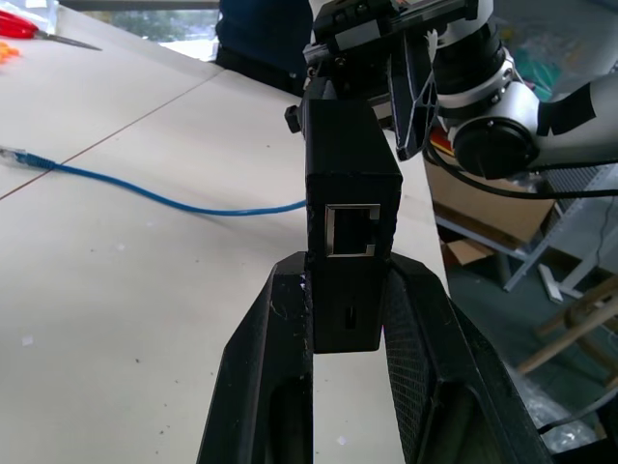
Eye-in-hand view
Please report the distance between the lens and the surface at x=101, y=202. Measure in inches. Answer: About 12 in
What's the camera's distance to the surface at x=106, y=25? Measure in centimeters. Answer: About 63 cm
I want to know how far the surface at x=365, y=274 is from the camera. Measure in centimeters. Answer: About 9 cm
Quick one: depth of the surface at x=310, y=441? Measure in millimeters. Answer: About 63 mm
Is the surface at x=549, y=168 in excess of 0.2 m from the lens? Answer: Yes
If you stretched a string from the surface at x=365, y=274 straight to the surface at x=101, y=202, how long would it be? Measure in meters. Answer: About 0.28 m
